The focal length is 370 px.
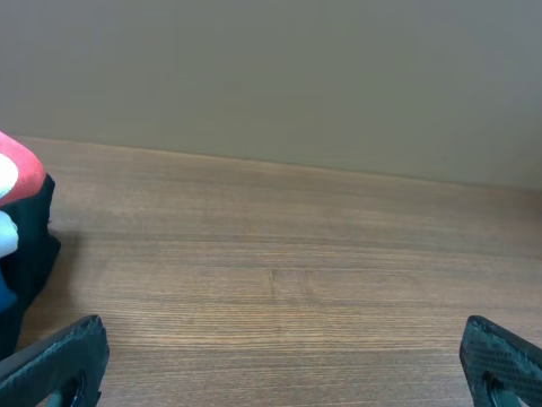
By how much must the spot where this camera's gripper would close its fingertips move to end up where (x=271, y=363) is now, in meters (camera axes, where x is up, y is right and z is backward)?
(-0.092, -0.003, -0.193)

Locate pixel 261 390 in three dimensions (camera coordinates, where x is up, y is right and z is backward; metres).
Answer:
(-0.137, -0.007, -0.267)

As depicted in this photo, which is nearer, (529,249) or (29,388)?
(29,388)

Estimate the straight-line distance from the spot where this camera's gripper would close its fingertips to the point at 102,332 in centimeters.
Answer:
4.7

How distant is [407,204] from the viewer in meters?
0.573

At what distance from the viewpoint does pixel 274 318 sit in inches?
12.98

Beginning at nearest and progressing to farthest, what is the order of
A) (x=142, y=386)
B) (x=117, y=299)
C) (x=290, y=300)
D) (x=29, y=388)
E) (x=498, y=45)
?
(x=29, y=388)
(x=142, y=386)
(x=117, y=299)
(x=290, y=300)
(x=498, y=45)

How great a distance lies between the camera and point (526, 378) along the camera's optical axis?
6.8 cm

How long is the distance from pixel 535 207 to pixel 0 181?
773mm

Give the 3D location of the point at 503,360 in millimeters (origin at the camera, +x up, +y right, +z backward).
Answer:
(-33, 50, -75)

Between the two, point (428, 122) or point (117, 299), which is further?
point (428, 122)

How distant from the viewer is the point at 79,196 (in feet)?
1.469

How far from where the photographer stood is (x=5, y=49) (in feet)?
1.631

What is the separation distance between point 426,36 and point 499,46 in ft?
0.415

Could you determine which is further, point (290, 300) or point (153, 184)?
point (153, 184)

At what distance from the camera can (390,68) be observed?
1.820 ft

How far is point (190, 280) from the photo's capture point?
1.159ft

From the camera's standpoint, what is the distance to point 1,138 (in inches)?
8.73

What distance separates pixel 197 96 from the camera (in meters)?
0.554

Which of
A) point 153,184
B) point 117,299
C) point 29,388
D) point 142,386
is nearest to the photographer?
point 29,388

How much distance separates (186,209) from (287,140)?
22.5 cm

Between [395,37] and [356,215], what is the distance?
269 mm

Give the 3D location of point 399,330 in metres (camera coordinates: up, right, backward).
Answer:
(-0.120, 0.121, -0.338)

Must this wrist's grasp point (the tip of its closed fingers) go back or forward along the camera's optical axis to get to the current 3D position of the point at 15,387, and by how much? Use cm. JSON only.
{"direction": "back", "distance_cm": 2.9}

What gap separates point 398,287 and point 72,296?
1.036 feet

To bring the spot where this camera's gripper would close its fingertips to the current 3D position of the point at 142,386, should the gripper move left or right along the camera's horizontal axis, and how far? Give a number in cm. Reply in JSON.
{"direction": "left", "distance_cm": 9.2}

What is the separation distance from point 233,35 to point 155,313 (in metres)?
0.385
